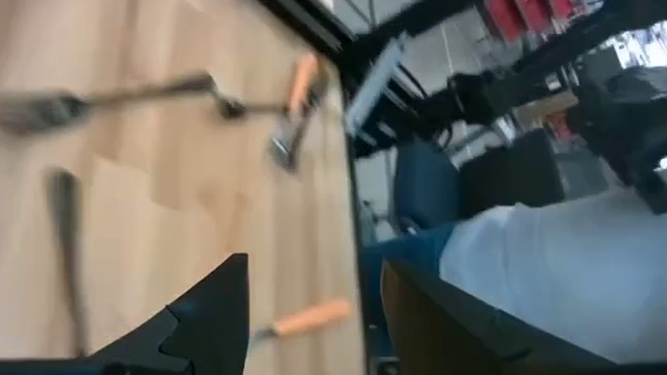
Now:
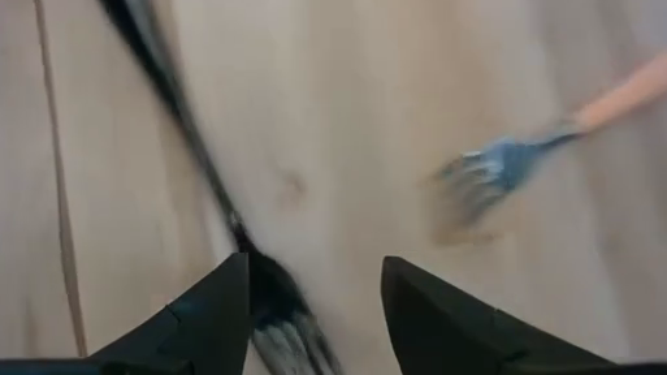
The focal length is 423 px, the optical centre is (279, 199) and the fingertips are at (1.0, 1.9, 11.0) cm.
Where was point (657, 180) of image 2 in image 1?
[311, 373]
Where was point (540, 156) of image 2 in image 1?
[258, 341]
